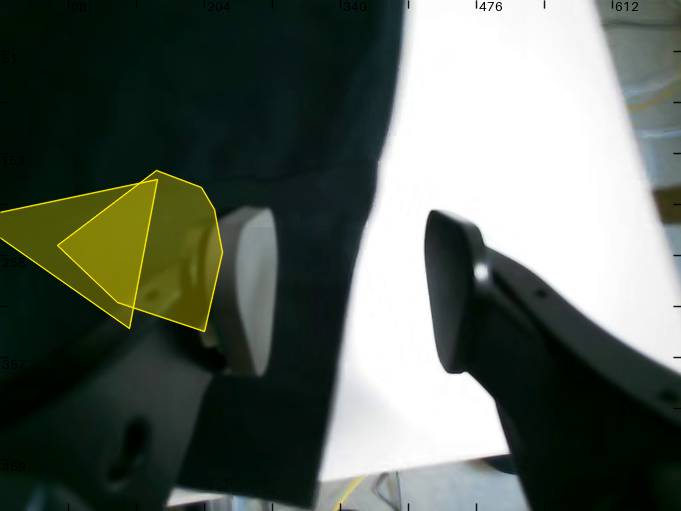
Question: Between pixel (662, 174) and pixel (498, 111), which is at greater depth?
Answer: pixel (662, 174)

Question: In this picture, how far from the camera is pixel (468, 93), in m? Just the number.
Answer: 0.27

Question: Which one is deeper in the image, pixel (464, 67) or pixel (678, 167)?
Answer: pixel (678, 167)

